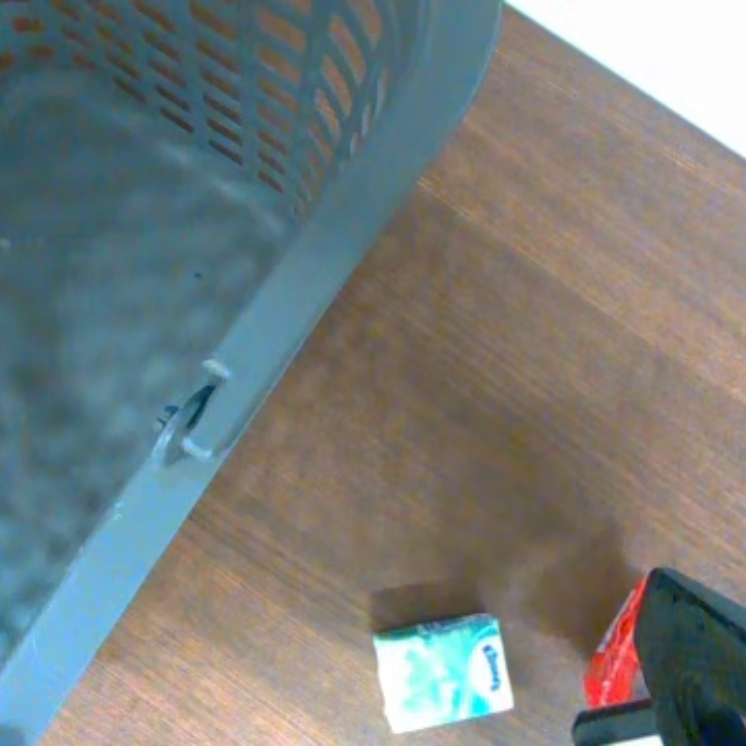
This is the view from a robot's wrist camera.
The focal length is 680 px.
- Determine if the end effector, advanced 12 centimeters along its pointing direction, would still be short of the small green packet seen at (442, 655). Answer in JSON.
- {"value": true}
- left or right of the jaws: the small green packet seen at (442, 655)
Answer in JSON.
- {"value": "right"}
